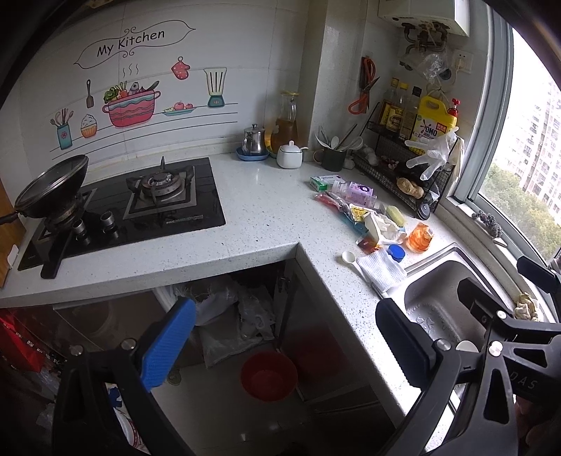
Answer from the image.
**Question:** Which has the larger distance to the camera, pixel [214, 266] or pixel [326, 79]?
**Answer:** pixel [326, 79]

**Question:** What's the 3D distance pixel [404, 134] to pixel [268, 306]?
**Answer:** 31.7 in

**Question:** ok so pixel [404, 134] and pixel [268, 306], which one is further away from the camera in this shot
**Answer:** pixel [268, 306]

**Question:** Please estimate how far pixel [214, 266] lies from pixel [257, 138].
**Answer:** 20.2 in

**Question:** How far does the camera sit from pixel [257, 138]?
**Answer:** 27.9 in

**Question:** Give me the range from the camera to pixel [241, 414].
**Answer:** 27.1 in

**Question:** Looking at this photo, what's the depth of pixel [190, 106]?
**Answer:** 24.2 in

